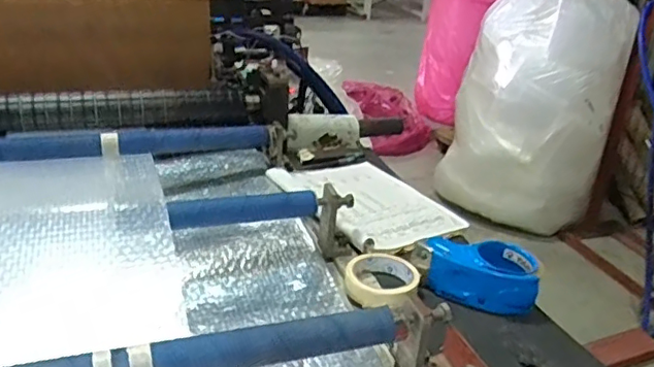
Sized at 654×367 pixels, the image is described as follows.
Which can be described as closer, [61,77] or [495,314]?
[495,314]

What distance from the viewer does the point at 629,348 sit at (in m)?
1.87

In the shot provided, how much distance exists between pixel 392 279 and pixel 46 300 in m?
0.42

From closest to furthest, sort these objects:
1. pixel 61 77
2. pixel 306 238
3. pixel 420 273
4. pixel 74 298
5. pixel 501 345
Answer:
pixel 74 298 < pixel 501 345 < pixel 420 273 < pixel 306 238 < pixel 61 77

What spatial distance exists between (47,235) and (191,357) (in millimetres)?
262

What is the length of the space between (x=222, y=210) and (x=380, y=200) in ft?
1.07

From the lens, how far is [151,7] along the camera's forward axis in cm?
111.4

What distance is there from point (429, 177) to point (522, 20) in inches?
34.54

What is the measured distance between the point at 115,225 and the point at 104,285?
92 millimetres

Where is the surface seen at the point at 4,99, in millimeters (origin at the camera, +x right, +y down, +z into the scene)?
(-540, -141, 1001)

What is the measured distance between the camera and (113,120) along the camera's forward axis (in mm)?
1068

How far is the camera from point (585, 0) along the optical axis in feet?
7.27

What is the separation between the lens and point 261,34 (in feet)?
3.95

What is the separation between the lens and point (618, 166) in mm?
2588

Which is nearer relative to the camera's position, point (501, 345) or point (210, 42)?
point (501, 345)

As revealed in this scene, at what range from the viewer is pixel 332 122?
122.1cm

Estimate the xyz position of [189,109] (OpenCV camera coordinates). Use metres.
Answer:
(-0.253, -0.136, 1.099)

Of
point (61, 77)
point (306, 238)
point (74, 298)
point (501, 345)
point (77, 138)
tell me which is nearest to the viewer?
point (74, 298)

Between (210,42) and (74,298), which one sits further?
(210,42)

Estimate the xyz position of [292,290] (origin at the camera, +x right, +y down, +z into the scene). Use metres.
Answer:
(-0.043, 0.133, 0.745)

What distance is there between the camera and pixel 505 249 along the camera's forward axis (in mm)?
804

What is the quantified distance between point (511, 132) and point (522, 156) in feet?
0.37

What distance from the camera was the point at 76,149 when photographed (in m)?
1.01
